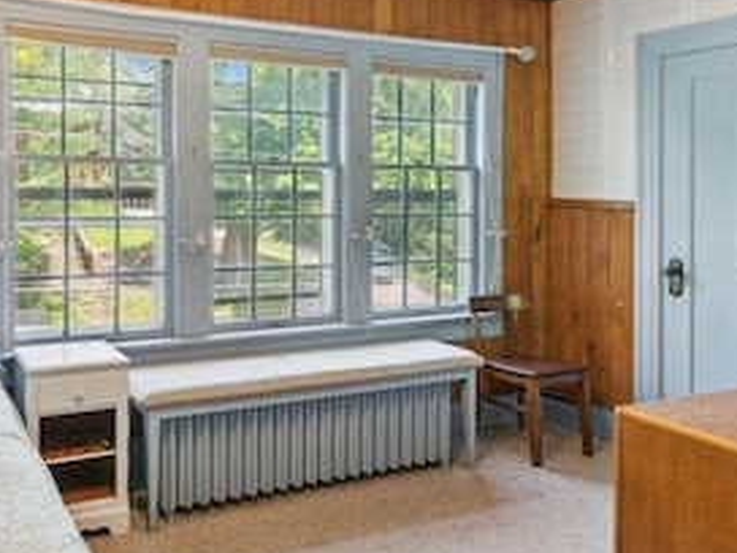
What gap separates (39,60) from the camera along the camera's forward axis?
2.92 metres

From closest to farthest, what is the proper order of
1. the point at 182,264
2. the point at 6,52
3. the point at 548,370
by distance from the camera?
the point at 6,52 → the point at 182,264 → the point at 548,370

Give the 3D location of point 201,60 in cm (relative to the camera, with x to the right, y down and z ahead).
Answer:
(-81, -105, 333)

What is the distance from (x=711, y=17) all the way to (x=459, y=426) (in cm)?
244

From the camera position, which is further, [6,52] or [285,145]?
[285,145]

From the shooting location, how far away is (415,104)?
14.0 ft

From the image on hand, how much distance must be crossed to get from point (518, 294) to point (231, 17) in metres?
2.44

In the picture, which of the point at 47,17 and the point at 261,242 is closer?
the point at 47,17

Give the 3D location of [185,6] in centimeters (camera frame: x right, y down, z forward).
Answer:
(-87, -130, 323)

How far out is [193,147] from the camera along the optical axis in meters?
3.37

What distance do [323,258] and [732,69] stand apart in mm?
2179

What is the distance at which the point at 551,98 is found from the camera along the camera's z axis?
4717mm

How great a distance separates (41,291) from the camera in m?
3.06

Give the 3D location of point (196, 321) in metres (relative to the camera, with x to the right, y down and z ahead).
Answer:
(-0.86, 0.21, 3.49)

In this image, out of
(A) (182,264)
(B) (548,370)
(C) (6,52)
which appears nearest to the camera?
(C) (6,52)

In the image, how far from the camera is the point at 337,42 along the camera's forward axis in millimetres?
3800

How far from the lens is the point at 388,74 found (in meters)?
4.06

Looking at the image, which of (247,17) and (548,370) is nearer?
(247,17)

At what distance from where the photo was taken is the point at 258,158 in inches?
145

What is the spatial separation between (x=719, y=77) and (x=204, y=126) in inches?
100.0

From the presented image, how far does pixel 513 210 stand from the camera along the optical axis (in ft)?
15.3

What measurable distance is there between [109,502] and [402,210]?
227 centimetres

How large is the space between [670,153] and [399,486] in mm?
2219
